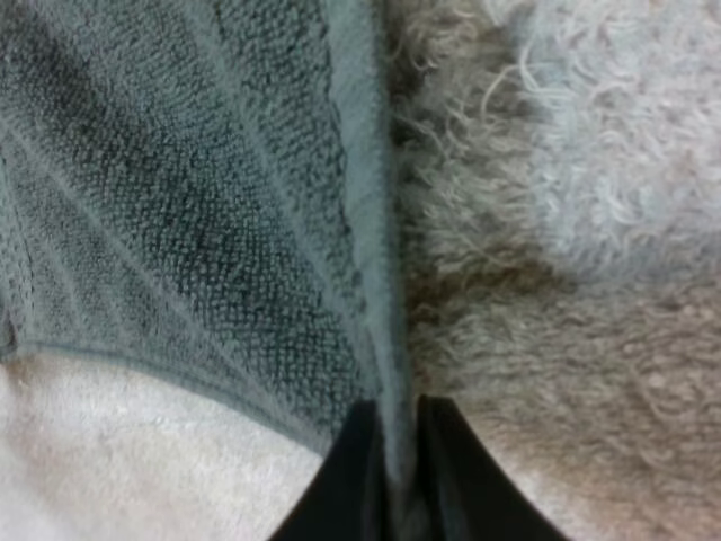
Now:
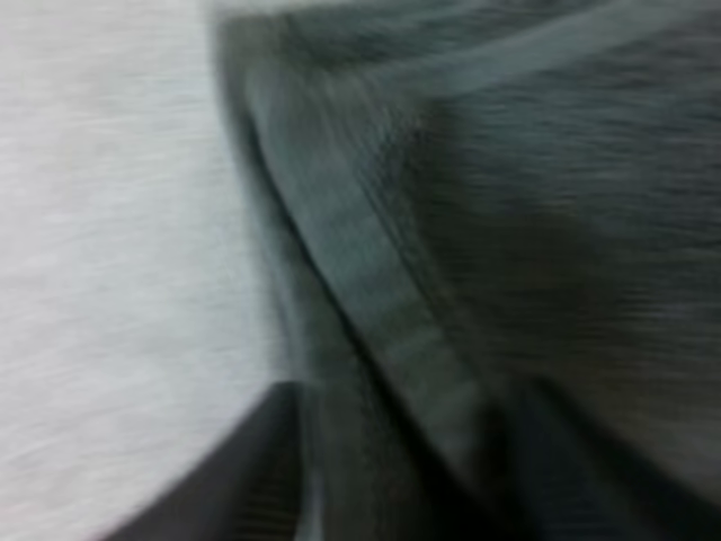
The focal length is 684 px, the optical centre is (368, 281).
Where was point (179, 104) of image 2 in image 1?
out of view
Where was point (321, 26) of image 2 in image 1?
out of view
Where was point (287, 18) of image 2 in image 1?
out of view
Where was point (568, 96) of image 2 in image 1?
out of view
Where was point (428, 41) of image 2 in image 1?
out of view
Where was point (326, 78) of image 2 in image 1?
out of view
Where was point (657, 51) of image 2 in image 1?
out of view
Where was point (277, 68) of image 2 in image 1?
out of view
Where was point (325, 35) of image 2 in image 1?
out of view
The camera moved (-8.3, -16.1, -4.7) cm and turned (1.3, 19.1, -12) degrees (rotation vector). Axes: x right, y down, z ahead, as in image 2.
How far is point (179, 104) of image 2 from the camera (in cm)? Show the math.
In image 1: out of view, so can't triangulate
Depth ≈ 18.1 cm
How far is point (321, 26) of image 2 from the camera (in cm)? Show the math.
In image 1: out of view, so can't triangulate
Depth ≈ 17.3 cm
